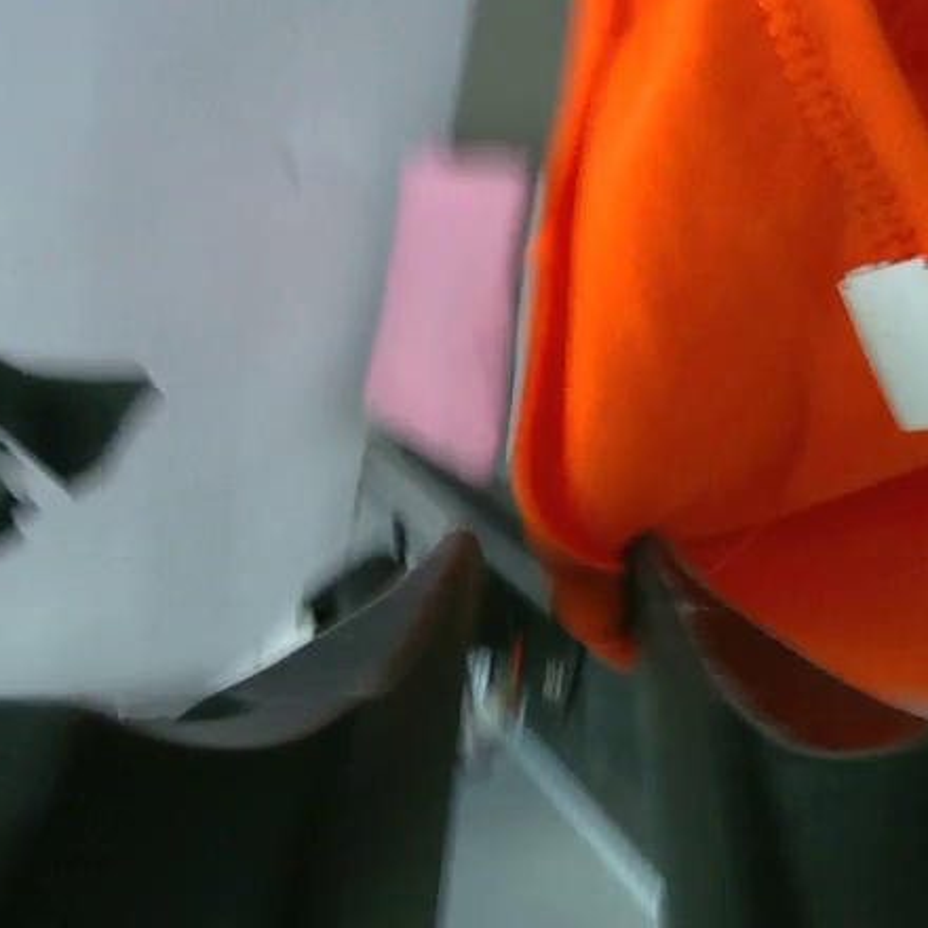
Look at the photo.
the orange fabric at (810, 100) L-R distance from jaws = Right 0.046 m.
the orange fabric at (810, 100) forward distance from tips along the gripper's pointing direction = 0.057 m.
